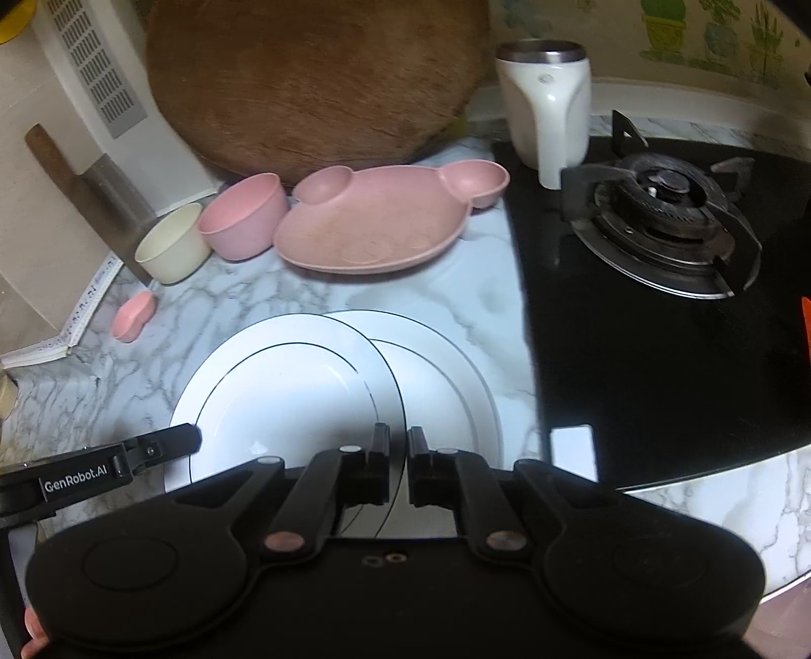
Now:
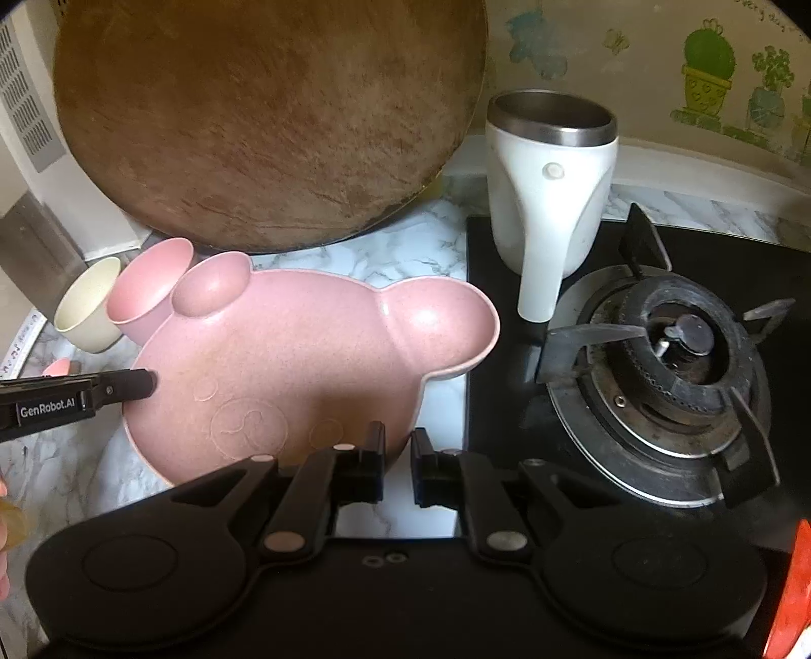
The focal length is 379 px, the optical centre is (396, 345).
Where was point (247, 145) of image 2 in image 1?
[319, 93]
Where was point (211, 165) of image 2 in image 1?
[289, 111]
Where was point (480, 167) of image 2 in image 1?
[495, 112]
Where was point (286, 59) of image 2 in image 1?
[348, 28]
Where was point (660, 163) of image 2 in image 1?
[641, 96]
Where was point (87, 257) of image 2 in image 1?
[158, 214]
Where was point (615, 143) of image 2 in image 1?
[586, 61]
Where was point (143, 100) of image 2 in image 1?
[231, 62]
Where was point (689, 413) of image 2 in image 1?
[681, 225]
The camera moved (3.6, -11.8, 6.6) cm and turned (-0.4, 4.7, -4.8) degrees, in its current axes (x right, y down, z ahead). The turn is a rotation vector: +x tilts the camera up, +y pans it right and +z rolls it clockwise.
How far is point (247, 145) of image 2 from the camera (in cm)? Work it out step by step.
Same point in image 1: (319, 93)
Lens distortion: too large to triangulate
Depth by eye ≈ 26.7 cm
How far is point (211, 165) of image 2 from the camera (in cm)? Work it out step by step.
Same point in image 1: (289, 111)
Lens distortion: too large to triangulate
Depth by eye ≈ 27.9 cm
